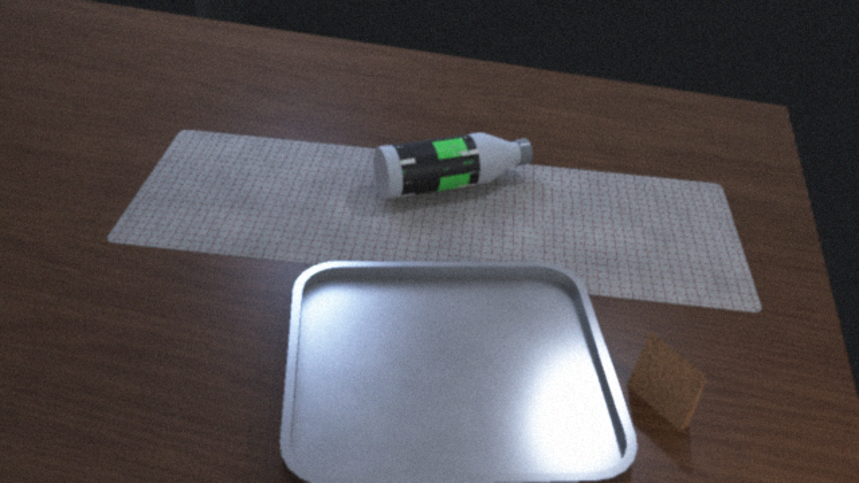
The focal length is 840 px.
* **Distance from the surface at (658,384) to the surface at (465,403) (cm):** 16.3
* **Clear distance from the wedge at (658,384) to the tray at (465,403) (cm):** 1.5
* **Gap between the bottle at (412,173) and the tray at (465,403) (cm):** 11.2
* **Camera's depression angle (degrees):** 37
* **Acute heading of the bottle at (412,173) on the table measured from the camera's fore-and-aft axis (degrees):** 67
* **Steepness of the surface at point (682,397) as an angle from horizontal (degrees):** 78
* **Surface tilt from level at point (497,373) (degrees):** 0
